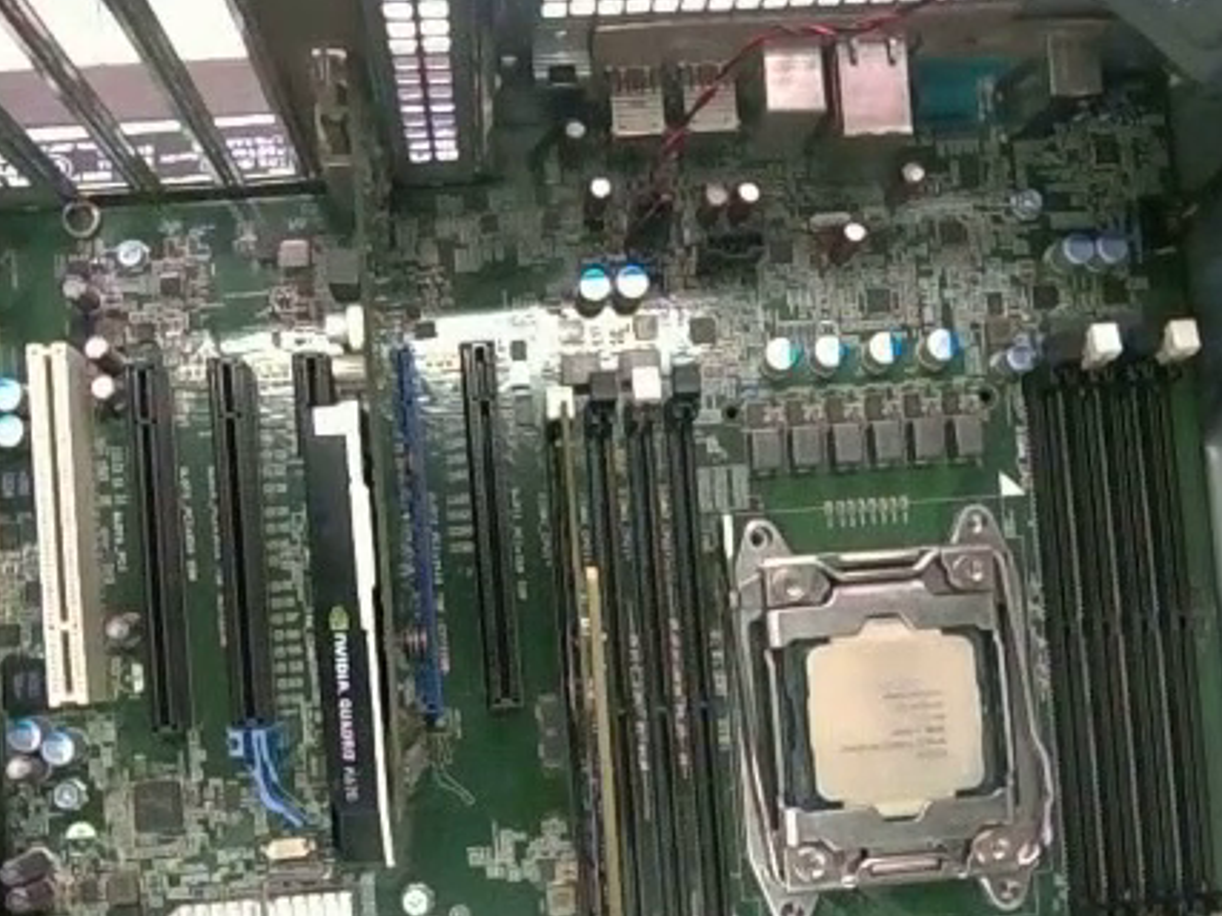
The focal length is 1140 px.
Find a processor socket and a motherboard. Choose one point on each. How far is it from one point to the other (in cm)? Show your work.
Processor socket: pixel (891, 757), depth ≈ 28.0 cm
Motherboard: pixel (759, 591), depth ≈ 28.5 cm
Difference across the image ≈ 5.2 cm
Depth difference = 28.5 - 28.0 = 0.5 cm
Total distance = √(difference across the image² + depth difference²) = √(5.2² + 0.5²) = 5.2 cm
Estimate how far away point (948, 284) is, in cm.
29.2
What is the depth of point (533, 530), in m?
0.284
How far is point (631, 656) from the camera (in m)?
0.283
